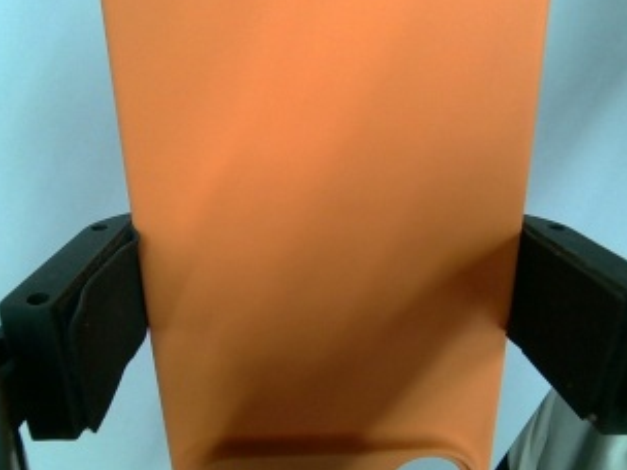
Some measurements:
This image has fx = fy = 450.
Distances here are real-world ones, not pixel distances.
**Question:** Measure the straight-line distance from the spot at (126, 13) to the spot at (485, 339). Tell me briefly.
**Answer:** Straight line: 8.6 cm.

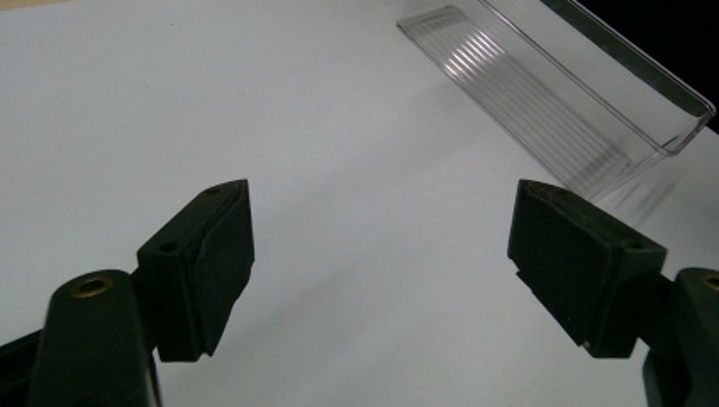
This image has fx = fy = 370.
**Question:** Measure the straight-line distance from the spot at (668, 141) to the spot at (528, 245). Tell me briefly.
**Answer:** Straight line: 27.8 cm.

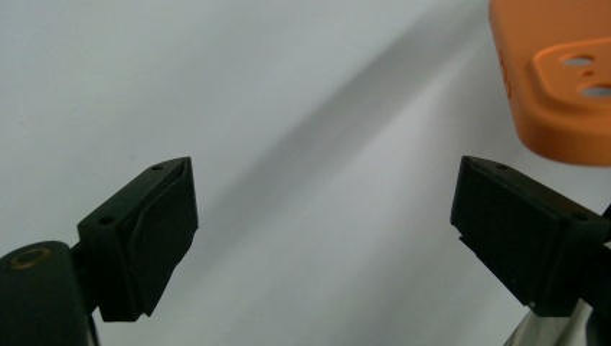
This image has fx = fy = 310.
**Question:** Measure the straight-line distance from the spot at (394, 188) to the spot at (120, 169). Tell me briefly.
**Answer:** Straight line: 17.8 cm.

